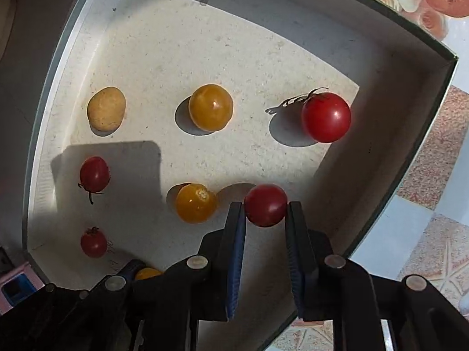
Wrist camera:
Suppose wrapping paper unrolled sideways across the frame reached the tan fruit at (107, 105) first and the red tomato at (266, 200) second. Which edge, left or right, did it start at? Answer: left
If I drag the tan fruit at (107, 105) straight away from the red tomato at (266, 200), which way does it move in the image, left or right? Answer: left
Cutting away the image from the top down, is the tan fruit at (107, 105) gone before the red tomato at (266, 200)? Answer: yes
